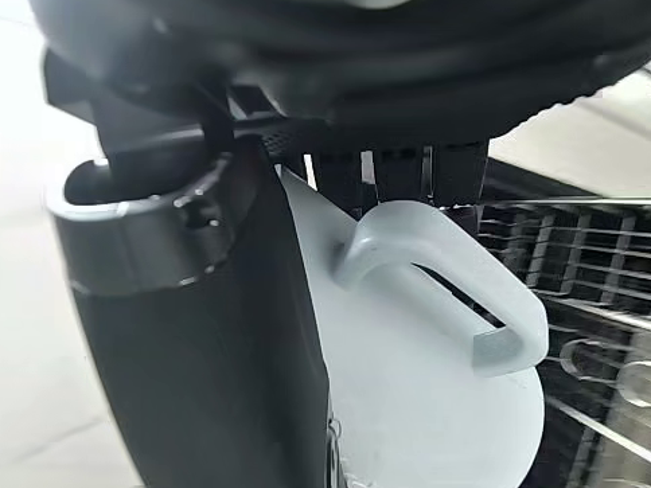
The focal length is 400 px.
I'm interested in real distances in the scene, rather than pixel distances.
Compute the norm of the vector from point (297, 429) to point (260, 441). 0.3 in
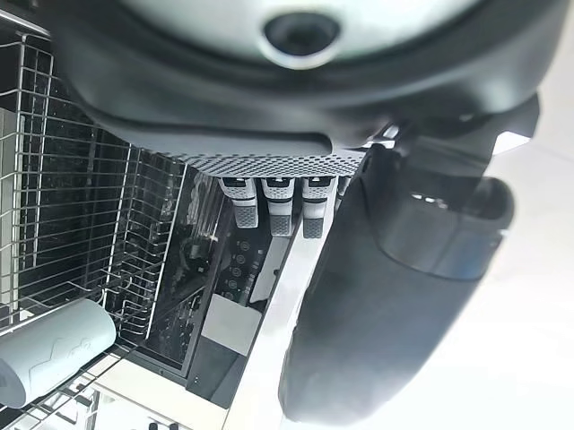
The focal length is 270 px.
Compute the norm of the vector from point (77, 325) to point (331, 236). 14.9 in
